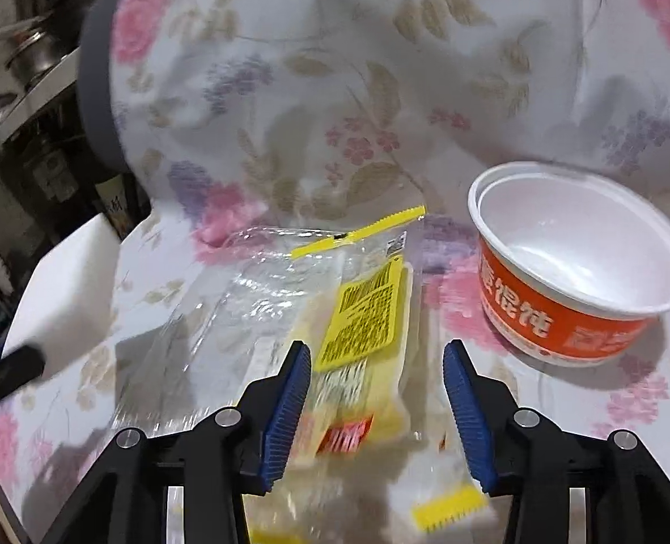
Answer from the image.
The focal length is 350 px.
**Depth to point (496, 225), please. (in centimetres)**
It's 20.8 cm away.

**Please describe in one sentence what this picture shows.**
A black gripper with blue pads is positioned over clear and yellow plastic packaging on a floral cloth, with an empty red-and-white bowl to the right and a white block-like object to the left.

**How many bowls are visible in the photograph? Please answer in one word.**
One

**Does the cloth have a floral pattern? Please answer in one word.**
Yes

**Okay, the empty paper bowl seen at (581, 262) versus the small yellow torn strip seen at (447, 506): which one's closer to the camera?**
The small yellow torn strip, by the look of it.

